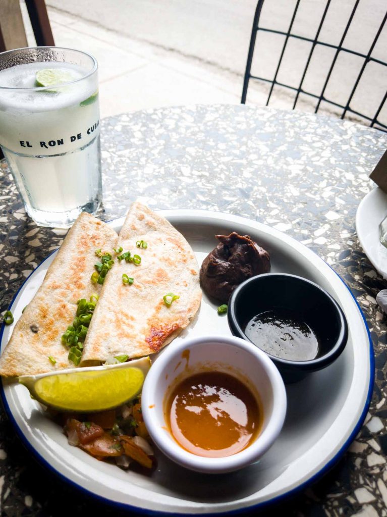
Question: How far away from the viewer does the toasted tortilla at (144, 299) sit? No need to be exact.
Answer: ~40 centimetres

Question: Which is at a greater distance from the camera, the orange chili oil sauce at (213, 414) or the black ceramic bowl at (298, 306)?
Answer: The black ceramic bowl

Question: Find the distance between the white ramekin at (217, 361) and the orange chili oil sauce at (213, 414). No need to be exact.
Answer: ~3 centimetres

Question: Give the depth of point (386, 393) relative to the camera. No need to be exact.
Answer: ~36 centimetres

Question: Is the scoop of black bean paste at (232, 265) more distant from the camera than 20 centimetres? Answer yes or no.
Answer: Yes

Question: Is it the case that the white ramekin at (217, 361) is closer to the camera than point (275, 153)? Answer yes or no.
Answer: Yes

